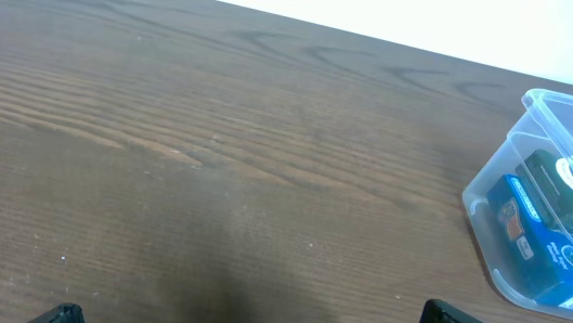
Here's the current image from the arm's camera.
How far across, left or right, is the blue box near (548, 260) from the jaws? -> right by 0.187 meters
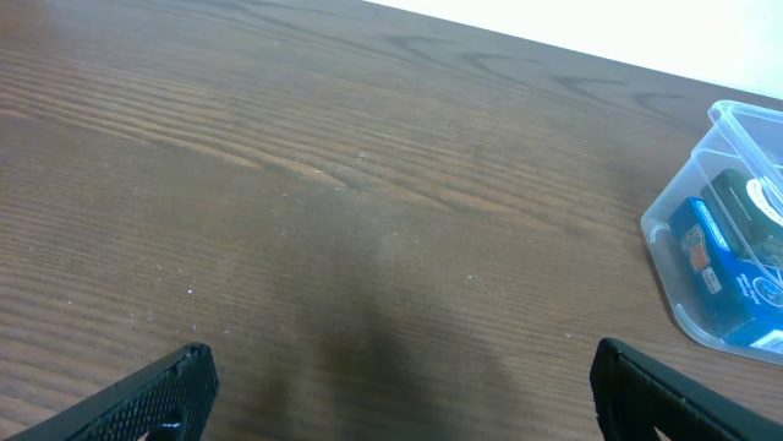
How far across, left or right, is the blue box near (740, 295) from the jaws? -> right by 0.188 meters
